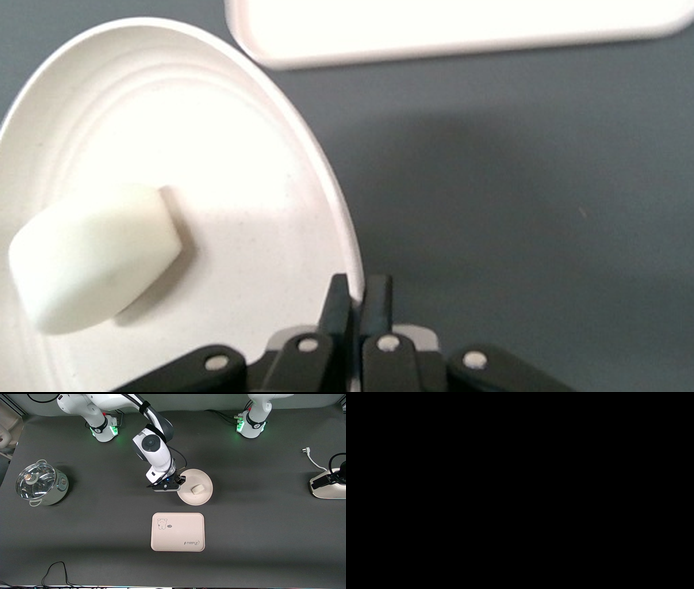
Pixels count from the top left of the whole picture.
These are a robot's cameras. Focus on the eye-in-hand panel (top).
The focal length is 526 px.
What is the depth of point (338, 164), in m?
0.369
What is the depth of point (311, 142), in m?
0.154
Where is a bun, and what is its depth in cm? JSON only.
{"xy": [91, 255], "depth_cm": 17.9}
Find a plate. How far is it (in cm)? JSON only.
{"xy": [219, 113], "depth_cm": 18.6}
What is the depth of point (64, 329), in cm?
18.4
